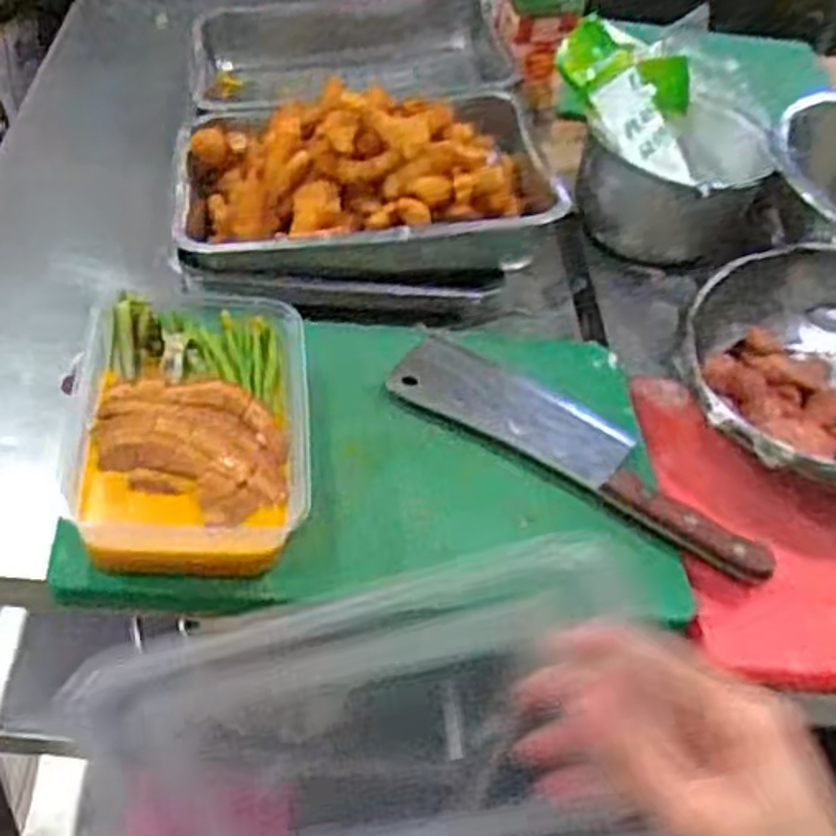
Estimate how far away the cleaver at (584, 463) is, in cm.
74.7
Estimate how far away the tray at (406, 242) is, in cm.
90.4
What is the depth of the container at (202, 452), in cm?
69.5
